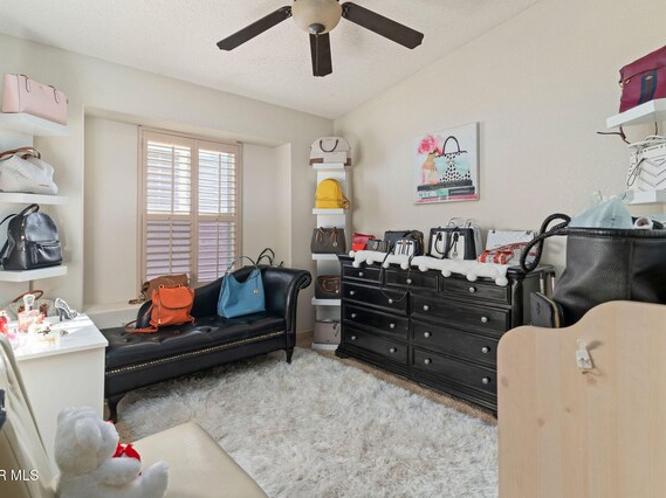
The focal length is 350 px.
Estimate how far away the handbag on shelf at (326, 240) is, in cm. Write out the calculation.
Edges: (310, 241), (345, 241)
True size ≈ 36.9 cm
Size in the image = 345 - 310 = 35 px
Distance from the camera = focal length · true size / size in the image = 350 · 36.9 / 35 = 369.0 cm
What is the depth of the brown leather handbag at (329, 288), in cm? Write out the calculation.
Edges: (314, 286), (340, 286)
True size ≈ 27.9 cm
Size in the image = 340 - 314 = 26 px
Distance from the camera = focal length · true size / size in the image = 350 · 27.9 / 26 = 375.6 cm
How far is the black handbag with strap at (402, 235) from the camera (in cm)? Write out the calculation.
Edges: (383, 241), (424, 241)
True size ≈ 35.1 cm
Size in the image = 424 - 383 = 41 px
Distance from the camera = focal length · true size / size in the image = 350 · 35.1 / 41 = 299.6 cm
